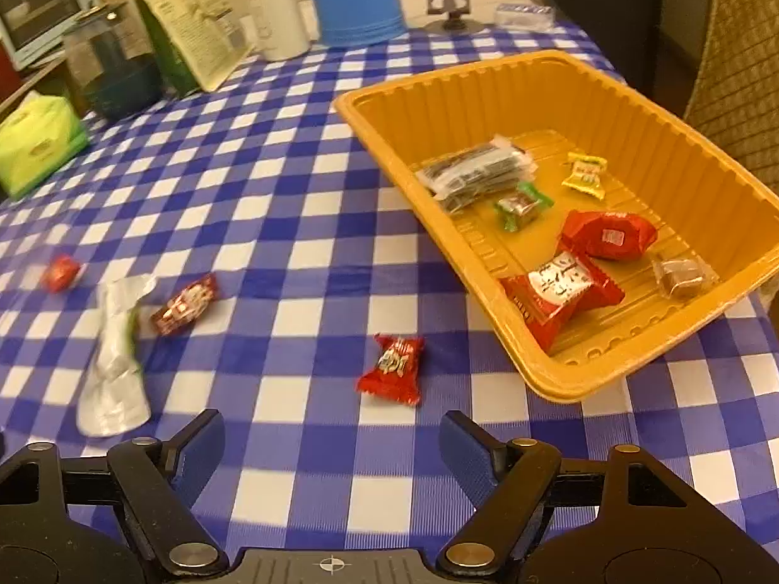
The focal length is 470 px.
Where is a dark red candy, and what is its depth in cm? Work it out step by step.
Position in the image: (187, 303)
Edges: (157, 331), (216, 283)
Span in pixels = √((216 − 157)² + (331 − 283)²) = 76 px
Real span ≈ 5.0 cm
Distance from the camera = focal length × real span ÷ span in pixels = 470 × 5.0 ÷ 76 = 30.9 cm
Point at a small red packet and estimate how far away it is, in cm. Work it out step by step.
Position in the image: (394, 362)
Edges: (386, 401), (401, 337)
Span in pixels = √((401 − 386)² + (401 − 337)²) = 66 px
Real span ≈ 3.3 cm
Distance from the camera = focal length × real span ÷ span in pixels = 470 × 3.3 ÷ 66 = 23.5 cm
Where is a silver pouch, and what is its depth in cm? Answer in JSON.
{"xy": [114, 362], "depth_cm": 26.7}
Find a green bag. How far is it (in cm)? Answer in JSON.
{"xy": [181, 16], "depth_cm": 53.7}
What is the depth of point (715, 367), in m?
0.20
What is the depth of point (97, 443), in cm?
25.4
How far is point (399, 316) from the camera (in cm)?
27.1
